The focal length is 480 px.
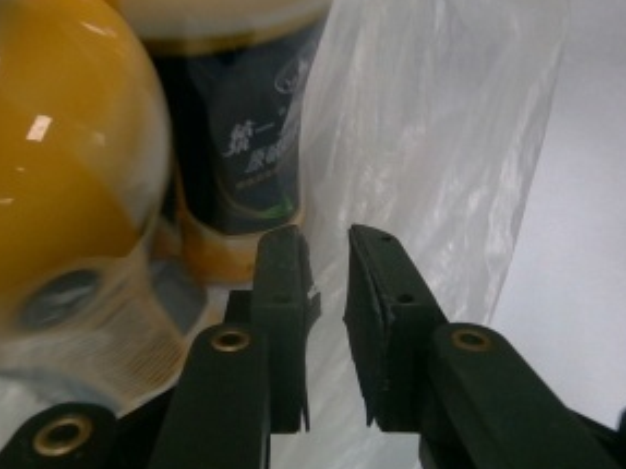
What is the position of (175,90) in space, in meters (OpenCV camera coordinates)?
(-0.029, -0.030, 0.098)

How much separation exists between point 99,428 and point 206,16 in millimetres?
68

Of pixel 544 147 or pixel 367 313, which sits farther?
pixel 544 147

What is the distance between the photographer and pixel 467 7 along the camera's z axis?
272 millimetres

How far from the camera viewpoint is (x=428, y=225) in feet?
0.661

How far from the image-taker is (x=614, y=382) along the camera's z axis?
0.590 feet

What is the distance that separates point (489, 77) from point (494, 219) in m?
0.085

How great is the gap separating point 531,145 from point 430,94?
0.172ft

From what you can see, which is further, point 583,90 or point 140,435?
point 583,90

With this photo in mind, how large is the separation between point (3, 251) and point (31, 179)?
16mm

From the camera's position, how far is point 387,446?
0.161m

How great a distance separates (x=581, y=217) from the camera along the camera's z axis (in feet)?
0.699

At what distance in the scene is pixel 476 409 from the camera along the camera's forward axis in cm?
5.7

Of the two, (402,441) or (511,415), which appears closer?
(511,415)

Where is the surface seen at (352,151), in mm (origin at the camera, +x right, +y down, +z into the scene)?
(17, -37, 216)

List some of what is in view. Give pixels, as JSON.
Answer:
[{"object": "clear bag", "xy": [426, 114]}]

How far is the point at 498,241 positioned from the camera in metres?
0.203

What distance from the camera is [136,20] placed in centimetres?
8.3
